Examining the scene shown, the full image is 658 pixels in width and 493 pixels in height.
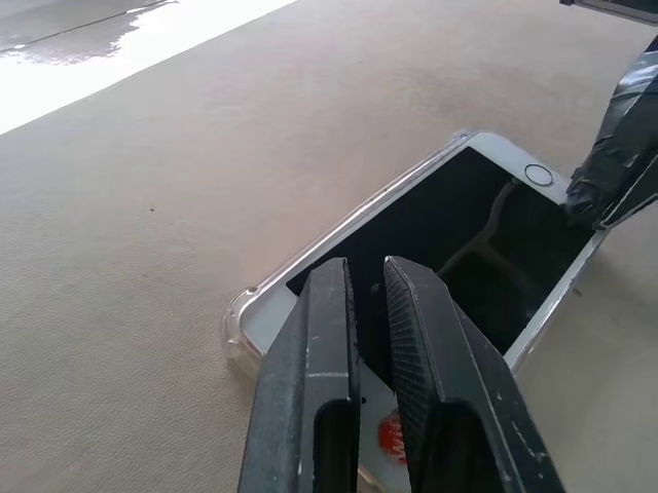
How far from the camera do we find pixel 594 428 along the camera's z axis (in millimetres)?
106

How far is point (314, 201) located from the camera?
135 mm

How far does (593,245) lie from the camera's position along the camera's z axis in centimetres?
12.6

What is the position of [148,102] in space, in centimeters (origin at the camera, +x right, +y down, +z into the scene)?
(-6.7, -5.4, 15.0)

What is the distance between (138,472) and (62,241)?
6.5 cm

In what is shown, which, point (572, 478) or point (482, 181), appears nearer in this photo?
point (572, 478)

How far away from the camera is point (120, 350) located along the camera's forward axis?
0.096 meters

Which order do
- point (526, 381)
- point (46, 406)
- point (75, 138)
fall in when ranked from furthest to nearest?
point (75, 138) > point (526, 381) > point (46, 406)

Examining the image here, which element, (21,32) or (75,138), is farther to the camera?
(21,32)

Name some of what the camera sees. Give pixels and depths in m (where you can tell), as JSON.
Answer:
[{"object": "clear plastic phone case", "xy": [238, 332]}, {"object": "white smartphone", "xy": [483, 231], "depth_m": 0.133}]

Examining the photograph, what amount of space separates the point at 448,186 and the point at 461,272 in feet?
0.116

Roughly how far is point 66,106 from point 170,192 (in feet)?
0.185

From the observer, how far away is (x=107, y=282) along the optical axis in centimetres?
10.6

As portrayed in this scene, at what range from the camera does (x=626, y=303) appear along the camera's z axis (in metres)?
0.135

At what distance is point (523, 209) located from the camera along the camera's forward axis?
141mm

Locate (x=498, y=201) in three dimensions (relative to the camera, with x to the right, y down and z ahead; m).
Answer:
(0.059, -0.016, 0.141)

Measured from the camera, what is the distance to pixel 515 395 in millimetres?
58
